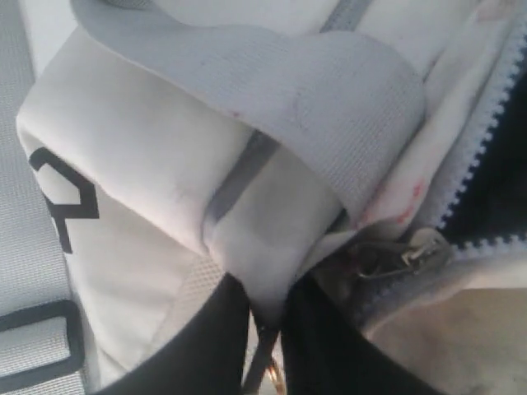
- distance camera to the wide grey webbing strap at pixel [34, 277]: 0.174 m
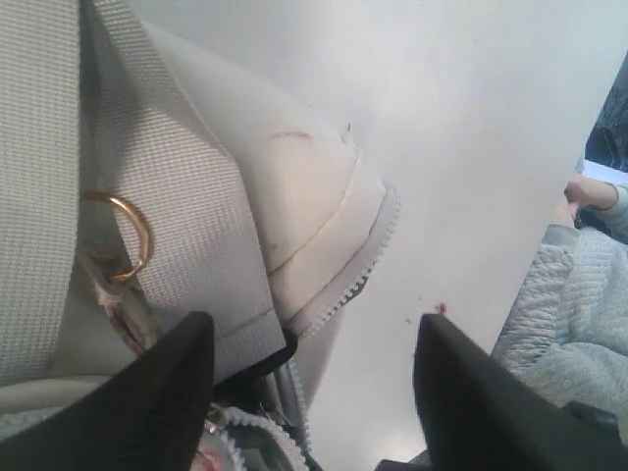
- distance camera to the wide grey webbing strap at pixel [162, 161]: 0.140 m
